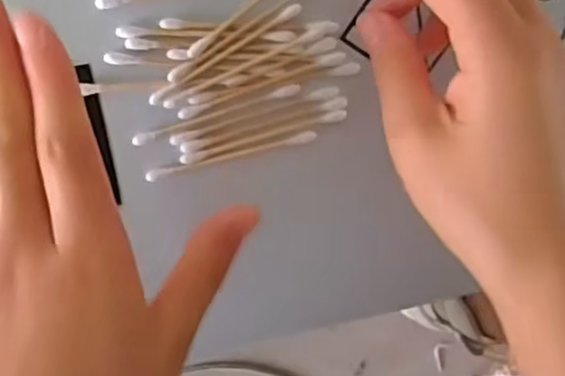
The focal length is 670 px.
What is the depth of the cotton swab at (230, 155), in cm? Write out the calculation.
Edge pixels: (146, 173), (316, 131)
Real size ~ 7.3 cm
Size in pixels = sqrt((316 - 146)**2 + (173 - 131)**2) = 175 px
Distance = focal length * real size / size in pixels = 670 * 7.3 / 175 = 27.9 cm
